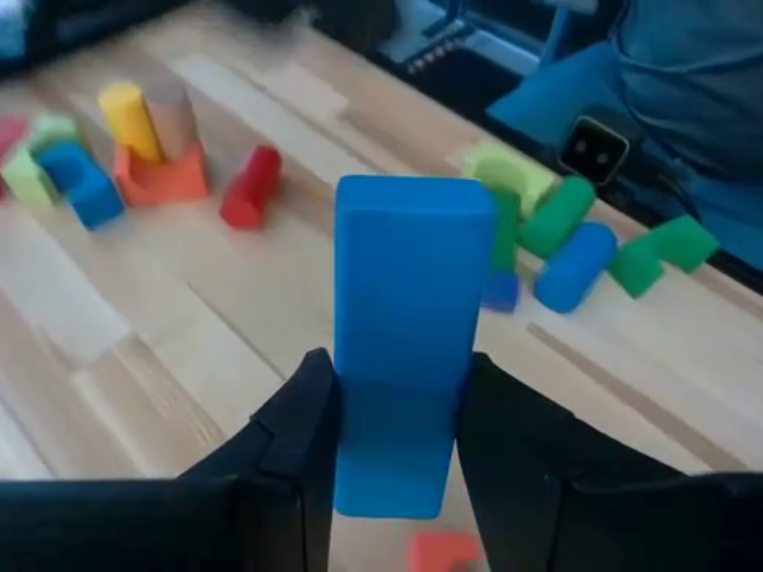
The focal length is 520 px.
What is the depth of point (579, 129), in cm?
37.6
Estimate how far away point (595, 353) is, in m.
0.32
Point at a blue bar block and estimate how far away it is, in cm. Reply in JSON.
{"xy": [415, 223], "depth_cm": 7.8}
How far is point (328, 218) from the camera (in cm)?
37.7
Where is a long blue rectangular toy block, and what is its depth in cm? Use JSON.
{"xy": [80, 180], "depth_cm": 36.1}
